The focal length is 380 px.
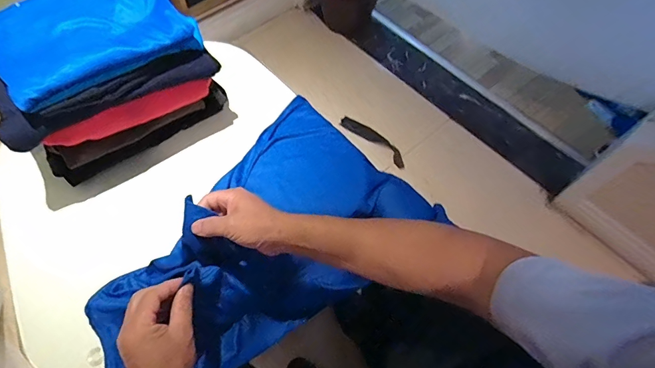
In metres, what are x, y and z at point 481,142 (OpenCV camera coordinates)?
(0.546, -0.149, 1.379)

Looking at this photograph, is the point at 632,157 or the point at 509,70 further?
the point at 509,70

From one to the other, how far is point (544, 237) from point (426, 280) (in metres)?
1.031

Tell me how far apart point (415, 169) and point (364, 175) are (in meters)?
0.762

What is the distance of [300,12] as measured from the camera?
1777mm

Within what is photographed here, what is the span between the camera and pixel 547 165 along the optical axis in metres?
1.384

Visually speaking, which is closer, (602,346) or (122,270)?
(602,346)

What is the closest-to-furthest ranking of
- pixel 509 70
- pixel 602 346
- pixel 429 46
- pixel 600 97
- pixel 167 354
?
pixel 602 346 → pixel 167 354 → pixel 600 97 → pixel 509 70 → pixel 429 46

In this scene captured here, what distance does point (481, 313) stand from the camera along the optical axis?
16.44 inches

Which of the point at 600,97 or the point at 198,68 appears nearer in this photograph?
the point at 198,68

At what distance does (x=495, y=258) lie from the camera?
0.398 meters

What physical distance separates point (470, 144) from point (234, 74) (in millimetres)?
918

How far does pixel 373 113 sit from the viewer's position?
1438 mm

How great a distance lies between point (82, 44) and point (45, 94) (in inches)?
3.63

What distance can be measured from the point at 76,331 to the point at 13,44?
416 millimetres

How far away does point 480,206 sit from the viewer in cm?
134.1

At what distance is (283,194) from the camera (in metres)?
0.660

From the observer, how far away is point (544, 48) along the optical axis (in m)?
1.230

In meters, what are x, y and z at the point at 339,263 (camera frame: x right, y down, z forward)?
(0.014, 0.098, 0.475)

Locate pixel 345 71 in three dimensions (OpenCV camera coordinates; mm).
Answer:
(69, -437, 1461)

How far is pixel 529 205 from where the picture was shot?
1284mm

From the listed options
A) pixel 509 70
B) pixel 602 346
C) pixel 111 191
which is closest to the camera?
pixel 602 346

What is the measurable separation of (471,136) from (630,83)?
45.2 cm
